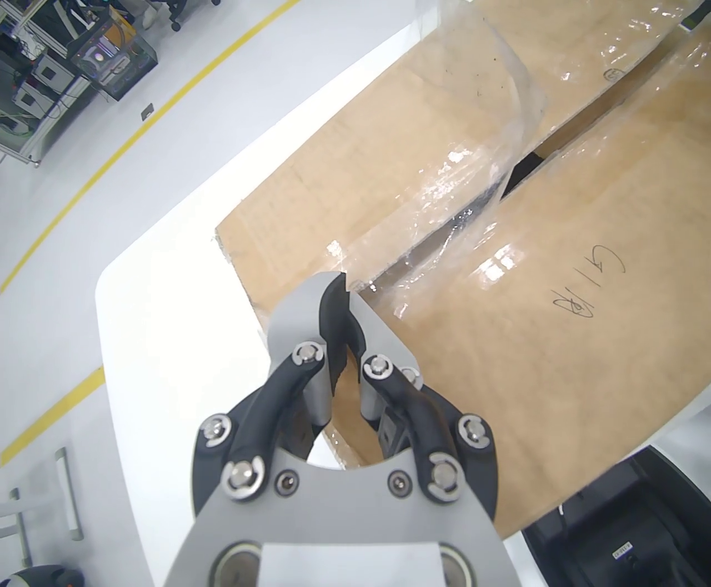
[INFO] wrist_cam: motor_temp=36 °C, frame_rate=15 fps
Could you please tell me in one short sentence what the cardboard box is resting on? The cardboard box is resting on a white table.
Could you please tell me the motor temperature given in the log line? 36 °C
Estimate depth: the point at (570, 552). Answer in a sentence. The camera's distance to the point at (570, 552) comes out to 18.0 inches.
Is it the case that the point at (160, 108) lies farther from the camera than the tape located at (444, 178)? yes
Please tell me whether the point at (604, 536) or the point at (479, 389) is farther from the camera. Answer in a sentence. Of the point at (604, 536) and the point at (479, 389), the one farther from the camera is the point at (604, 536).
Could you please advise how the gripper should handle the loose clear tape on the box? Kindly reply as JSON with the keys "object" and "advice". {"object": "loose clear tape", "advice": "Pinch a free edge gently and peel it back slowly, so the cardboard does not tear."}
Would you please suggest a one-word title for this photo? Unboxing
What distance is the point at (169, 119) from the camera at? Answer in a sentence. In this image, the depth of the point at (169, 119) is roughly 63.9 inches.
